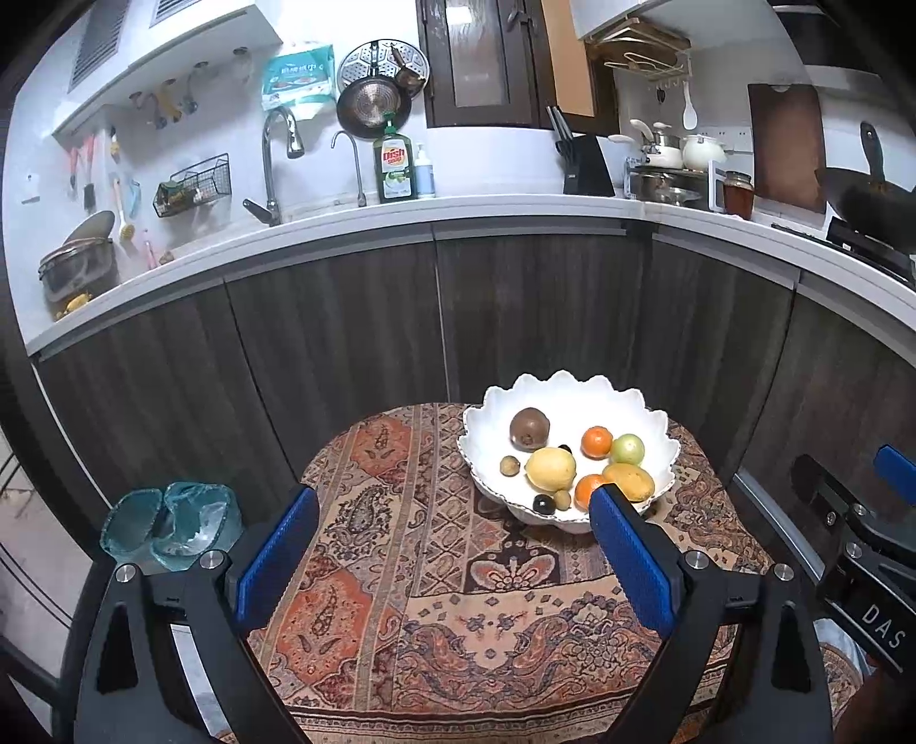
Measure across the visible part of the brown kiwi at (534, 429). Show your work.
Actual span ≈ 5.5 cm
Edges: (509, 429), (549, 429)
Span in the image = 549 - 509 = 40 px
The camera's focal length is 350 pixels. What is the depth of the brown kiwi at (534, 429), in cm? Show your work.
Depth = focal length * actual span / span in the image = 350 * 5.5 / 40 = 48.1 cm
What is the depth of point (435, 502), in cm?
42.3
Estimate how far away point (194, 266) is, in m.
0.483
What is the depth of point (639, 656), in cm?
21.9
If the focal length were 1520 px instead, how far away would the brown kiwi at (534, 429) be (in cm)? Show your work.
Depth = focal length * actual span / span in the image = 1520 * 5.5 / 40 = 209.0 cm
